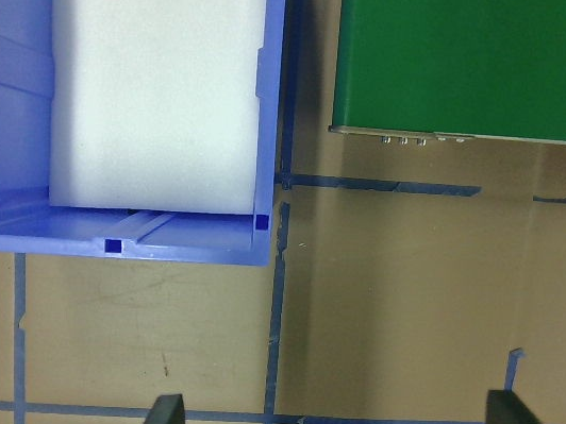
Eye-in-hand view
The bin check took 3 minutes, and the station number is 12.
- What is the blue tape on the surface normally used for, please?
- Marking or sticking things down
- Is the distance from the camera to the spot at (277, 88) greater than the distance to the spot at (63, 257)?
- nope
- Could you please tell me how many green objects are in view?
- There is one green object in view.
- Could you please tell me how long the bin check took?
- The bin check took 3 minutes.
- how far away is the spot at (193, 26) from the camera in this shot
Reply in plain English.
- Maybe 41.2 cm.
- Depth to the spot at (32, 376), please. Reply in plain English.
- The spot at (32, 376) sits about 47.5 cm away.
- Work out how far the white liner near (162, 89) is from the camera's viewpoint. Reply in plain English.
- 41.7 cm.
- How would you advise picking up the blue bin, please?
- Please grip it firmly by its rim and keep it level so that nothing inside slides out.
